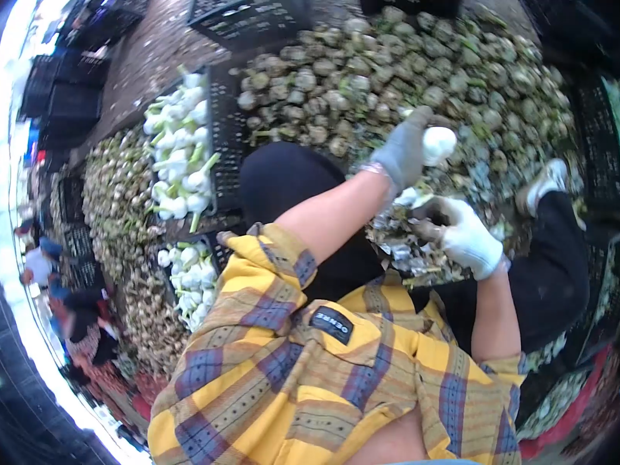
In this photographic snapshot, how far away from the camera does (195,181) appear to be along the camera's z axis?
53.3 cm

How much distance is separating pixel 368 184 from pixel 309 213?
0.260ft

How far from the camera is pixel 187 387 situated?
0.127m

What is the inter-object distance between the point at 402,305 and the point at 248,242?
0.251 metres

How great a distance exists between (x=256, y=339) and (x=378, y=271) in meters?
0.258

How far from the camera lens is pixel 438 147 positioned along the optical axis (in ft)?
0.833

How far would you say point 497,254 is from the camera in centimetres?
23.3

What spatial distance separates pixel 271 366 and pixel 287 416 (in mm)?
45

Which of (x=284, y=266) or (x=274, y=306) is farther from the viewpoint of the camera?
(x=284, y=266)

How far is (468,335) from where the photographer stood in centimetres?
30.1

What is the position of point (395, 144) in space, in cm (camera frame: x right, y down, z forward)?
(10.7, -10.9, 27.0)

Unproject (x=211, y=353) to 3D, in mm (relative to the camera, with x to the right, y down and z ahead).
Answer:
(-72, 89, 149)

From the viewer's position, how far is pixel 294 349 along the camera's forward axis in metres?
0.209

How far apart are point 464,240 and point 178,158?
63.2cm

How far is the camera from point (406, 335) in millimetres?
250

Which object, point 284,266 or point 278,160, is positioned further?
point 278,160

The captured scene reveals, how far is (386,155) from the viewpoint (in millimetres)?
273

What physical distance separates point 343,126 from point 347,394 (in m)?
0.620

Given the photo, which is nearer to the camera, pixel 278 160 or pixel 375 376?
pixel 375 376

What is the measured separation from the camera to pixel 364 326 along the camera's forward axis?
238 mm

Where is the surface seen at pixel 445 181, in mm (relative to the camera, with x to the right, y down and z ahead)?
(364, -135, 559)
